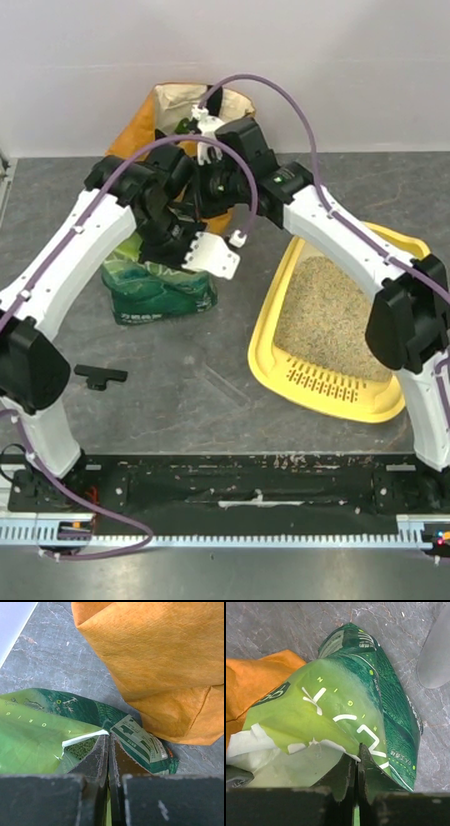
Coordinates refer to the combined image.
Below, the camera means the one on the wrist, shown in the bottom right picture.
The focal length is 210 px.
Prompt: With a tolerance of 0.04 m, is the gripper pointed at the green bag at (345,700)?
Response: Yes.

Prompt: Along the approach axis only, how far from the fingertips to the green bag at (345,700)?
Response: 0.022 m.

